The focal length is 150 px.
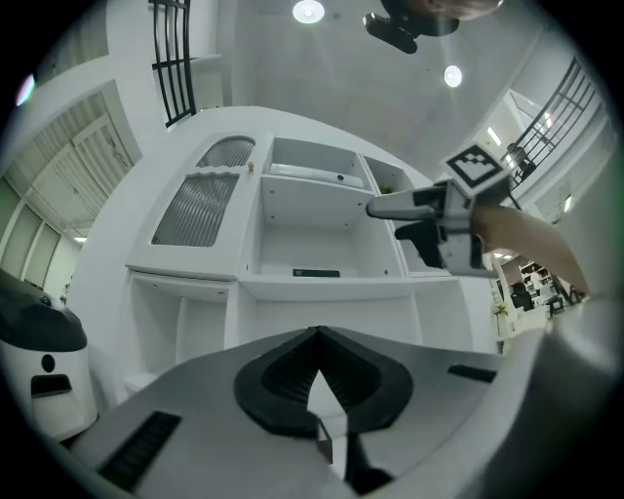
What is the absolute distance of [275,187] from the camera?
437 millimetres

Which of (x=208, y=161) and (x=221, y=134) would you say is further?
(x=221, y=134)

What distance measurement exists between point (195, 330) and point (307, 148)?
0.835 metres

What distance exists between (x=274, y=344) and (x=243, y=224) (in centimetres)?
27.8

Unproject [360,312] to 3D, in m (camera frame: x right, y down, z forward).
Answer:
(0.172, 0.226, 0.510)

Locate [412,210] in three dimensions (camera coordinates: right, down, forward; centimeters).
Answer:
(11.3, -4.8, 14.7)

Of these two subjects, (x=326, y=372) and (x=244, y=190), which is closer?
(x=326, y=372)

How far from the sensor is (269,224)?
0.601 m

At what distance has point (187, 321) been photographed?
1.171 ft

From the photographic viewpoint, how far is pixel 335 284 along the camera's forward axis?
0.973 feet

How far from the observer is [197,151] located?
0.393 m

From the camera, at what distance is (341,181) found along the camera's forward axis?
46.2 centimetres

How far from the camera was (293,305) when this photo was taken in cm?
47.2

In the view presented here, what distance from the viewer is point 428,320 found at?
50.5 cm

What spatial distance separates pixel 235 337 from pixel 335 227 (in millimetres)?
548

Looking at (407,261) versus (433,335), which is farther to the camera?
(407,261)

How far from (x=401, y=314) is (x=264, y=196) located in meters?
0.704

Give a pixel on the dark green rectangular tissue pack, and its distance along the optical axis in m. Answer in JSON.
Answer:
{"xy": [318, 272], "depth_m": 0.467}
